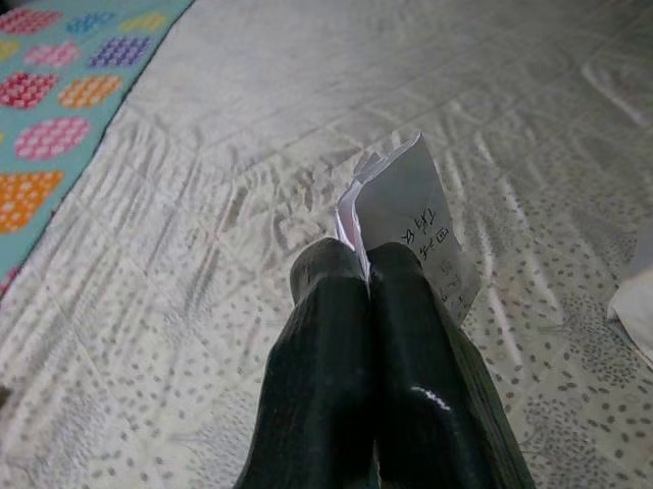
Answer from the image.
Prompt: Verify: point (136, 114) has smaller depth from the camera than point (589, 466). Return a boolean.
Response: false

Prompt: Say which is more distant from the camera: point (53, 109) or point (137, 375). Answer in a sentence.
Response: It's point (53, 109).

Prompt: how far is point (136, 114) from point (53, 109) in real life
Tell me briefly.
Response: Straight line: 17.3 cm.

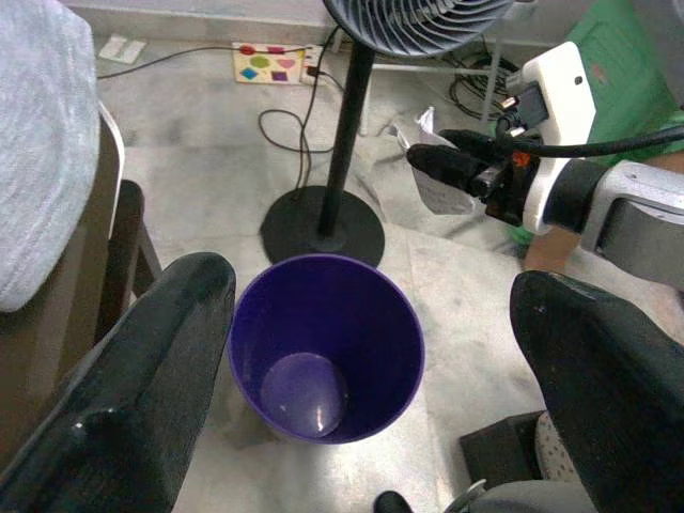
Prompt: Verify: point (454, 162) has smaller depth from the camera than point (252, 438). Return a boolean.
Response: true

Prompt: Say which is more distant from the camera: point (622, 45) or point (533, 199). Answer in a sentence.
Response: It's point (622, 45).

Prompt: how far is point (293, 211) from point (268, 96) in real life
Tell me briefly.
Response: Straight line: 42.7 cm.

